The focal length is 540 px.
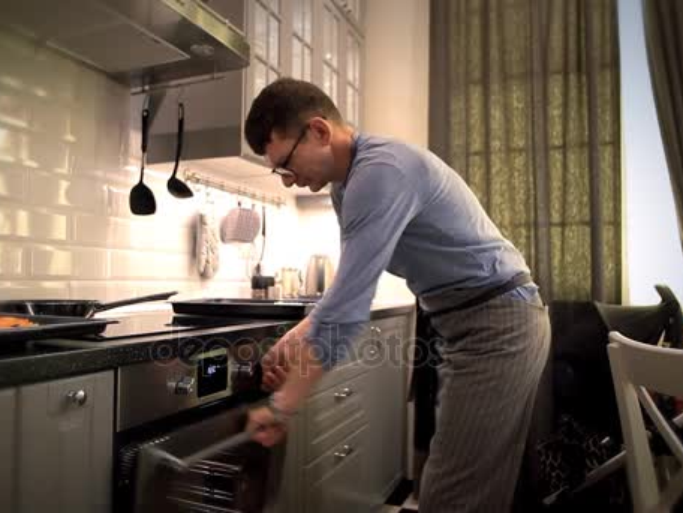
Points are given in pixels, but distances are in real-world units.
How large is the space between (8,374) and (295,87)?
2.54ft

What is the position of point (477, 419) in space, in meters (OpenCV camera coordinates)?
(0.30, 0.37, 1.25)

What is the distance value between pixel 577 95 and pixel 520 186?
0.49 metres

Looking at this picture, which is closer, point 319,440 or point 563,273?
point 319,440

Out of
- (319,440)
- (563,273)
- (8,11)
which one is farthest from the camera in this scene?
(563,273)

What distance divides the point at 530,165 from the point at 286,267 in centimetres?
129

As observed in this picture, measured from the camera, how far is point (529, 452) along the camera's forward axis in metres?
2.23

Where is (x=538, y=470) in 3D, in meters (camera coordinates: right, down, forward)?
(0.79, 0.86, 2.25)

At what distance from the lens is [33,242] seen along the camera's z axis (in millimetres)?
1336

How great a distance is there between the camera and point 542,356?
52.5 inches

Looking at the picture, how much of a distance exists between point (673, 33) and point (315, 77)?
5.23 ft

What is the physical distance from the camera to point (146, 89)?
1.70 metres

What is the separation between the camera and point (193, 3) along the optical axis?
1342mm

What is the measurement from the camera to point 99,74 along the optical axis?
1561 millimetres

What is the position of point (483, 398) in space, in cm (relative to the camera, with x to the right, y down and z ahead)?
(32, 32, 125)

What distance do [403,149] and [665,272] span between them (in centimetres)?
201

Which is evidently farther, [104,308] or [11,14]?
[104,308]

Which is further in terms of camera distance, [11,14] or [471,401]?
[471,401]

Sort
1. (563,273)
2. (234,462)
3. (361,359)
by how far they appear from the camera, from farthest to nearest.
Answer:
(563,273) > (361,359) > (234,462)

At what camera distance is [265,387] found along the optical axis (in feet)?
4.14

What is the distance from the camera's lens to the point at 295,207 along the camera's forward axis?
2.88 meters

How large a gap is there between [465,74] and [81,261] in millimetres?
2132

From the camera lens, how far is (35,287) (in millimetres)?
1337
